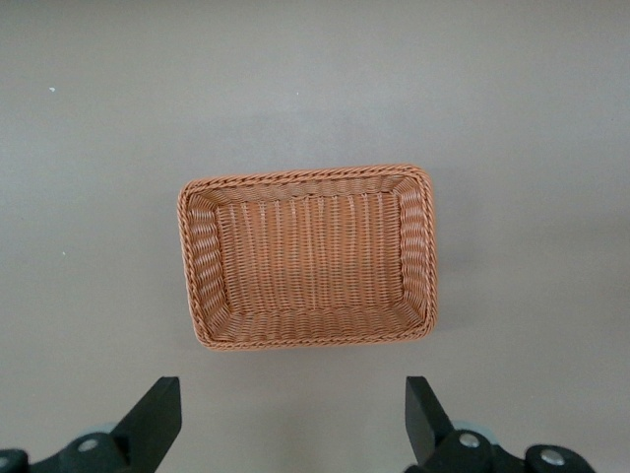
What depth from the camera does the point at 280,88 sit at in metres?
0.544

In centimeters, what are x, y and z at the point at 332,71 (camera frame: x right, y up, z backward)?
(2.0, 24.0, -53.9)

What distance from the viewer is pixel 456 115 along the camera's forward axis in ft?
1.781

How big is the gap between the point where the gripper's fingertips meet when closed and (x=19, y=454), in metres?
0.094

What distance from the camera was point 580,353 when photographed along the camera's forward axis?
0.585 m

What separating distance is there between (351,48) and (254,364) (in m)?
0.492

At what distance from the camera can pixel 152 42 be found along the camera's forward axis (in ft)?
1.768

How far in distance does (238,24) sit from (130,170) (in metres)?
0.264

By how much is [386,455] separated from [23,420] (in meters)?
0.599

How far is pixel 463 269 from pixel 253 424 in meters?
0.412

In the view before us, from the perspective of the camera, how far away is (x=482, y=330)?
0.584 m

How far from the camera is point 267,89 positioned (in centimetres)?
54.5

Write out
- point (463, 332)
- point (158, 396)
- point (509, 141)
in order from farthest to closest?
1. point (463, 332)
2. point (509, 141)
3. point (158, 396)

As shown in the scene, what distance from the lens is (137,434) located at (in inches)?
4.56

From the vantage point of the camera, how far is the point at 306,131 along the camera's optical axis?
0.553m

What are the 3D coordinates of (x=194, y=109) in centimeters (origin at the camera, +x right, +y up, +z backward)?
(-18.0, 19.0, -55.2)

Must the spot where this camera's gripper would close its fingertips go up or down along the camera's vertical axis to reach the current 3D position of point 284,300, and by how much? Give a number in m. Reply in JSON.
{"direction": "down", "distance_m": 0.029}

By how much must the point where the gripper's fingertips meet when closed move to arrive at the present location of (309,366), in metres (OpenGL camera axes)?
(-0.003, -0.134, -0.434)

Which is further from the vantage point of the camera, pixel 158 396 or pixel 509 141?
pixel 509 141

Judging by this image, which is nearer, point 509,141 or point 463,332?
point 509,141

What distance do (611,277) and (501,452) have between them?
0.606 metres

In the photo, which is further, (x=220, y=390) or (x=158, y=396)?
(x=220, y=390)

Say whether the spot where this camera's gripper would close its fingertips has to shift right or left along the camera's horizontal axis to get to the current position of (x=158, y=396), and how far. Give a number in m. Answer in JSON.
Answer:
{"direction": "left", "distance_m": 0.046}

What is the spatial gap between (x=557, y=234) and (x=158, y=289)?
2.000ft

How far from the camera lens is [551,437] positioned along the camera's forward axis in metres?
0.600

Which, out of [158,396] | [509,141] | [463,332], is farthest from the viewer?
[463,332]

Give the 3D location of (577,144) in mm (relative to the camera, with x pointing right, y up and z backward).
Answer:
(373, 139, -543)
